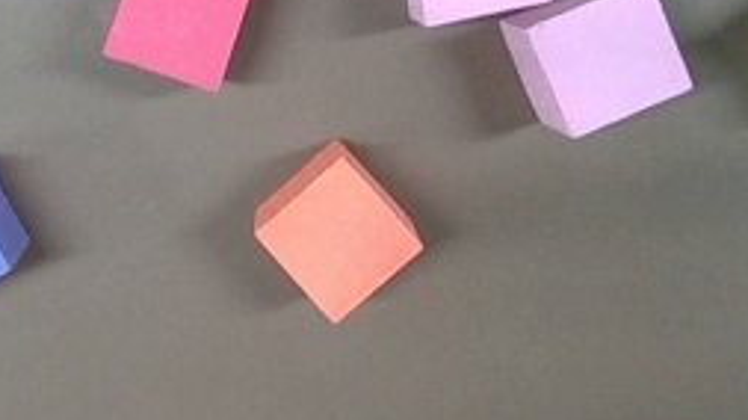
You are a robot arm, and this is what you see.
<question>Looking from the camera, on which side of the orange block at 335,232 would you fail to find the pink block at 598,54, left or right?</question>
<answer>left</answer>
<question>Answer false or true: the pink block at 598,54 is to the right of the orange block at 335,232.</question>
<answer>true</answer>
